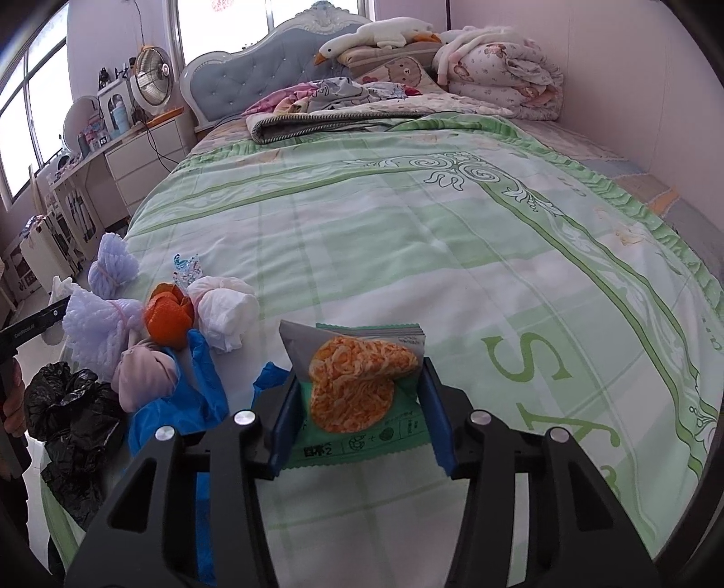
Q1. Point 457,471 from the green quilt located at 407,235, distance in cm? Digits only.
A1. 23

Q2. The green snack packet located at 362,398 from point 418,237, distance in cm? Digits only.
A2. 20

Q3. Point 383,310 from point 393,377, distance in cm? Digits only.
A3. 9

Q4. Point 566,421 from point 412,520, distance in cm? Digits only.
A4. 11

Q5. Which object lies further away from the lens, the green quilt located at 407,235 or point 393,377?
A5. green quilt located at 407,235

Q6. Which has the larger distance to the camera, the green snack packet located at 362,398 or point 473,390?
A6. point 473,390

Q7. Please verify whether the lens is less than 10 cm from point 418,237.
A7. No

